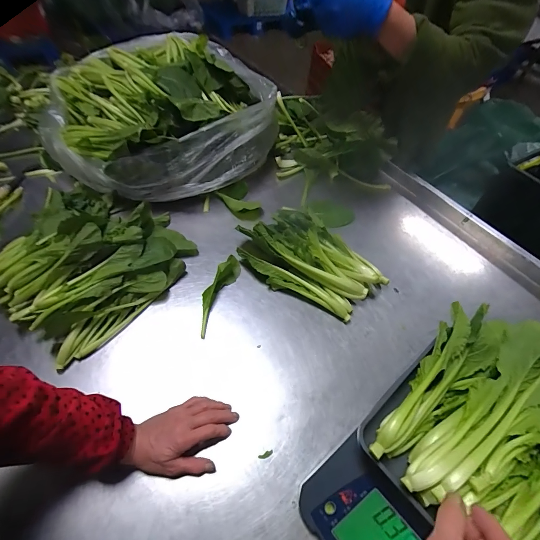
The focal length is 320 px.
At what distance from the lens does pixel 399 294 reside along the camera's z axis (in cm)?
67.4

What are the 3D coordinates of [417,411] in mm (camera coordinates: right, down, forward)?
(182, 175, 391)

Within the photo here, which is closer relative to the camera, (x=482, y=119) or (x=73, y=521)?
(x=73, y=521)

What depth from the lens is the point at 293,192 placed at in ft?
2.814

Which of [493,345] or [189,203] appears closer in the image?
[493,345]

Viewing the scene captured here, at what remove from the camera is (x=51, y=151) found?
0.741 metres

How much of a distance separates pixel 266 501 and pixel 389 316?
0.386 metres

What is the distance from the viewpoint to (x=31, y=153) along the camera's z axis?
79.3cm

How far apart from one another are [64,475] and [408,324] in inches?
24.09

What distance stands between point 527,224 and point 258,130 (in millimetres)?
897

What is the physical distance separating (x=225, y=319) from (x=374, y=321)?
29.6 cm

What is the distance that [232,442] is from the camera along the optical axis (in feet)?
1.601

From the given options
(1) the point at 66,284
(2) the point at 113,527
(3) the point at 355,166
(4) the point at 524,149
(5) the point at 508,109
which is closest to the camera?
(2) the point at 113,527

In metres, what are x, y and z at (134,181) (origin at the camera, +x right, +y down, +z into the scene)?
(-0.298, -0.194, 0.694)

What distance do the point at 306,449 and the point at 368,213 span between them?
1.814ft

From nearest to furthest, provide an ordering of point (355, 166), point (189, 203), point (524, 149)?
point (189, 203), point (355, 166), point (524, 149)

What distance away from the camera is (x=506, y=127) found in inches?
62.92

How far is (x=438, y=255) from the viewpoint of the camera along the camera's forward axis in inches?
29.13

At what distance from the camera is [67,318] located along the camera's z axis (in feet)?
1.770

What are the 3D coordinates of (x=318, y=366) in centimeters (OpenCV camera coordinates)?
(8.7, 17.3, 56.8)

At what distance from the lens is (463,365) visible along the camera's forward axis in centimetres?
43.7

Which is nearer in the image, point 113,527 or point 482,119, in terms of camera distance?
point 113,527

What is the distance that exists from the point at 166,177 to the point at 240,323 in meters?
0.366
